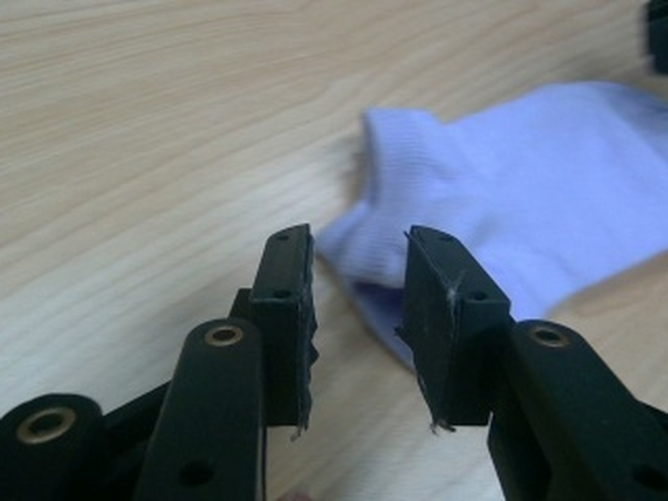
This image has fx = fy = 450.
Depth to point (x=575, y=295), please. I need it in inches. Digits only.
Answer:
6.4
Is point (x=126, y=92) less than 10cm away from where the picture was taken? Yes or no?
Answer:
No
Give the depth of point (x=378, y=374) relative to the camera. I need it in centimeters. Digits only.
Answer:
13.3
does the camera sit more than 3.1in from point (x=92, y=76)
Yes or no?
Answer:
Yes
